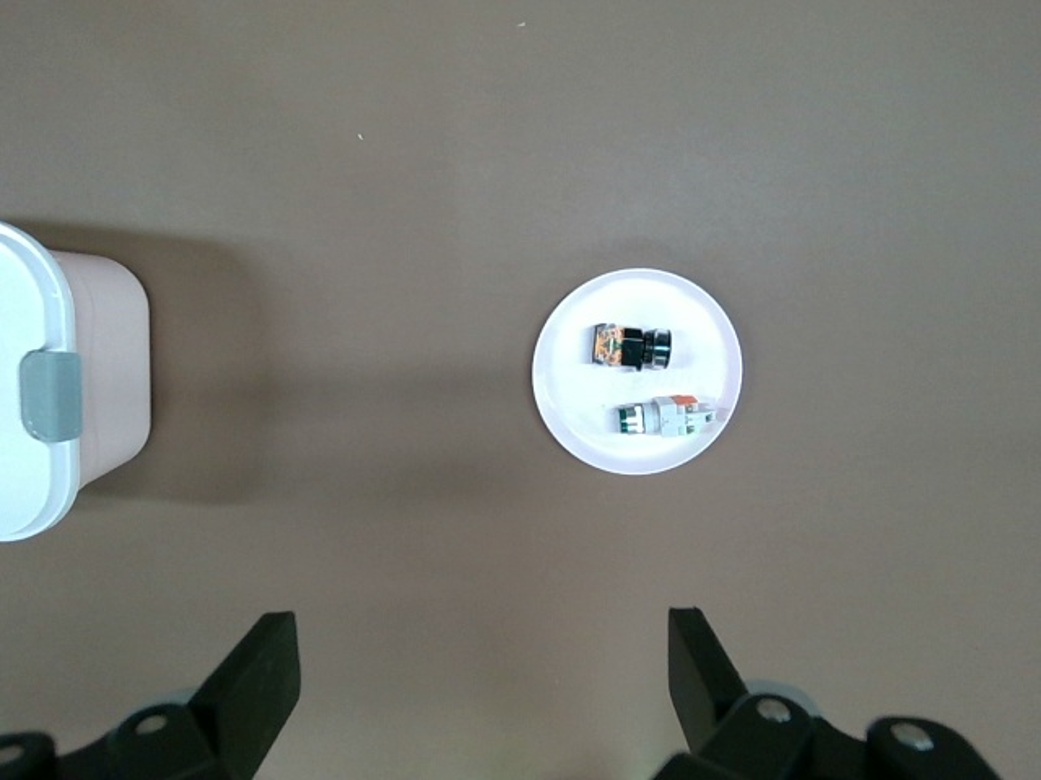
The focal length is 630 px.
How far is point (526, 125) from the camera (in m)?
0.544
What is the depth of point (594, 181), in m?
0.550
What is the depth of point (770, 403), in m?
0.577
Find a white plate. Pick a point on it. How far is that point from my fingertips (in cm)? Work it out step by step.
Where the fingertips would meet: pixel (482, 621), depth ≈ 16.4 cm
White plate: pixel (579, 394), depth ≈ 58.0 cm
Forward = object depth - fingertip depth = 58.0 - 16.4 = 41.6 cm
Right of the fingertips ≈ 6.2 cm
Down from the fingertips ≈ -5.8 cm
Distance = √(forward² + right² + down²) = √(41.6² + 6.2² + (-5.8)²) = 42.5 cm
